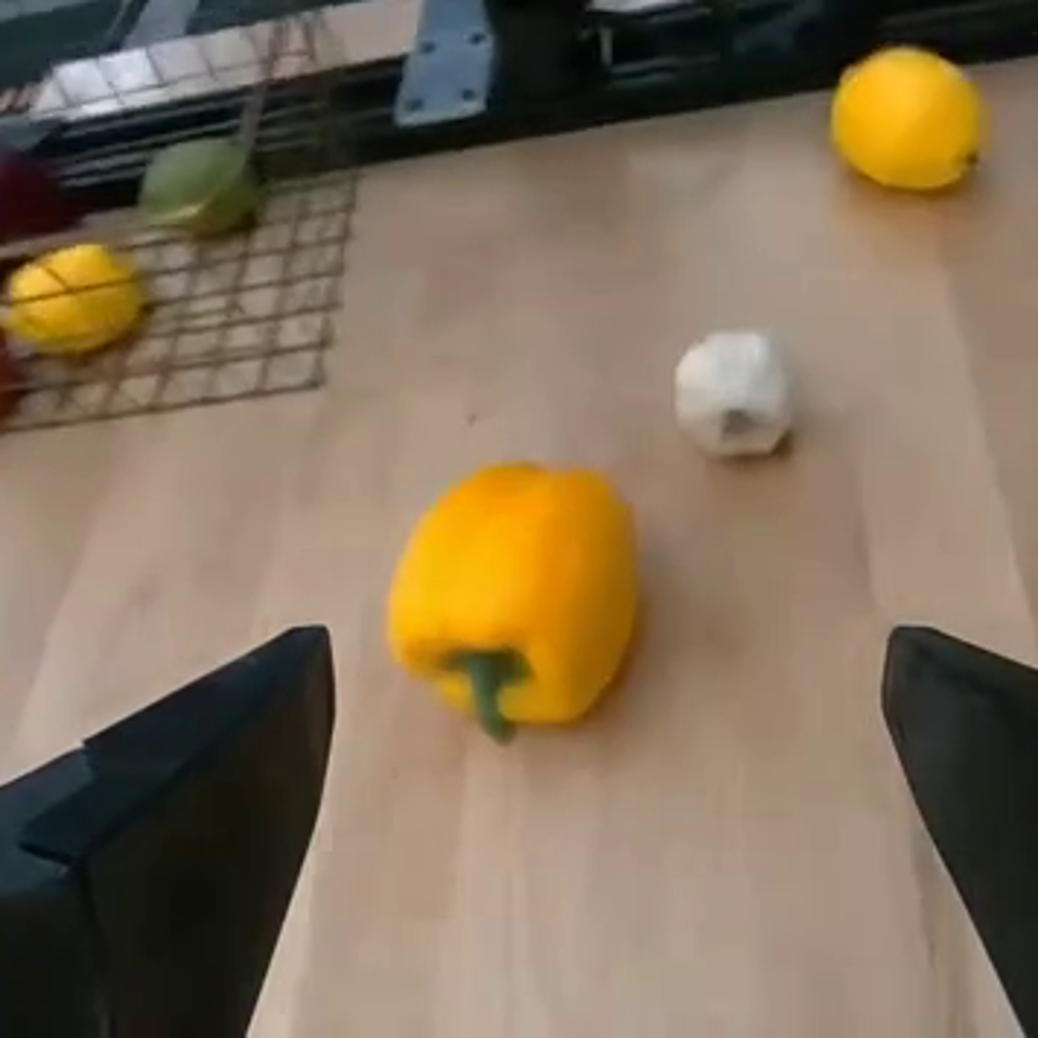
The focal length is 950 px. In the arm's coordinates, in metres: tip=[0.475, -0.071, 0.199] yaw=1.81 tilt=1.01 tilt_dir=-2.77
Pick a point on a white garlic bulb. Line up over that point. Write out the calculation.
White garlic bulb: pixel (730, 371)
Where the gripper would land: (714, 1010)
Offset right in the picture ≈ 0.032 m
Offset up in the picture ≈ 0.195 m
Picture right, in the arm's axes = (cos(yaw), sin(yaw)) = (cos(1.81), sin(1.81)) = (-0.237, 0.972)
Picture up, in the arm's axes = (-sin(yaw), cos(yaw)) = (-0.972, -0.237)
Move = offset right × picture right + offset up × picture up = 0.032 × (-0.237, 0.972) + 0.195 × (-0.972, -0.237) = (-0.197, -0.015) m
Target = tip + move = (0.475, -0.071) + (-0.197, -0.015) = (0.278, -0.086) m
Distance to move = √((-0.197)² + (-0.015)²) = 0.198 m
Lined up before the move (within 0.02 m)? 0.198 ≥ 0.02, so no
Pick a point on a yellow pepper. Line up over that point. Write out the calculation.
Yellow pepper: pixel (514, 572)
Where the gripper would land: (714, 1010)
Offset right in the picture ≈ -0.041 m
Offset up in the picture ≈ 0.104 m
Picture right, in the arm's axes = (cos(yaw), sin(yaw)) = (cos(1.81), sin(1.81)) = (-0.237, 0.972)
Picture up, in the arm's axes = (-sin(yaw), cos(yaw)) = (-0.972, -0.237)
Move = offset right × picture right + offset up × picture up = -0.041 × (-0.237, 0.972) + 0.104 × (-0.972, -0.237) = (-0.091, -0.065) m
Target = tip + move = (0.475, -0.071) + (-0.091, -0.065) = (0.384, -0.136) m
Distance to move = √((-0.091)² + (-0.065)²) = 0.112 m
Lined up before the move (within 0.02 m)? 0.112 ≥ 0.02, so no
